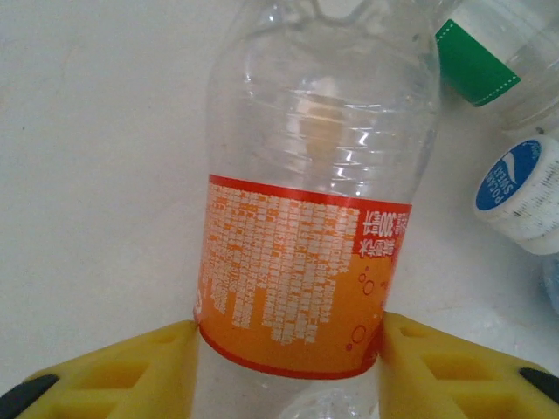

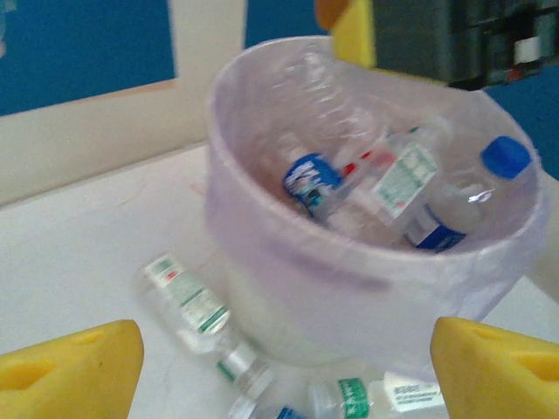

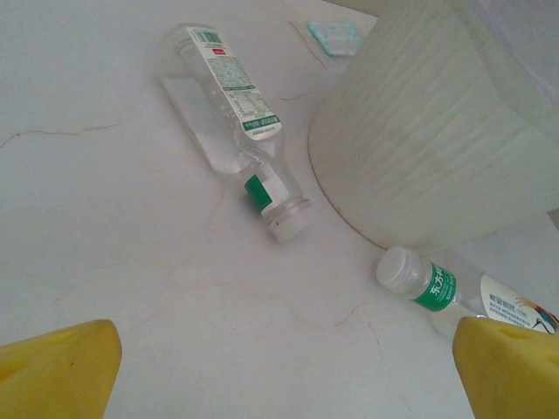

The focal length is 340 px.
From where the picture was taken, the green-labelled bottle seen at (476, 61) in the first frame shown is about 4.3 inches away.
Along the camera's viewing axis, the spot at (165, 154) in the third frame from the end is 5.3 inches out.
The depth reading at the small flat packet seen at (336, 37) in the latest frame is 20.2 inches.
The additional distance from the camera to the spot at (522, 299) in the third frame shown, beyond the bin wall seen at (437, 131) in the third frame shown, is 3.1 inches.
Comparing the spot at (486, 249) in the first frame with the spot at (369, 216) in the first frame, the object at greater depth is the spot at (486, 249) in the first frame.
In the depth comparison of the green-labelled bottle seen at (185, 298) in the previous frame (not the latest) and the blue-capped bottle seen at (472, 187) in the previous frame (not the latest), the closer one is the blue-capped bottle.
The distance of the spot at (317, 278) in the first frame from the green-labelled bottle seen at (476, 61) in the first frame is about 3.6 inches.
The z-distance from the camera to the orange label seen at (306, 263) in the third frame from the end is 2.9 inches.
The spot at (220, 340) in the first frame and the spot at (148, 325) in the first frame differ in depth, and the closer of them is the spot at (220, 340) in the first frame.
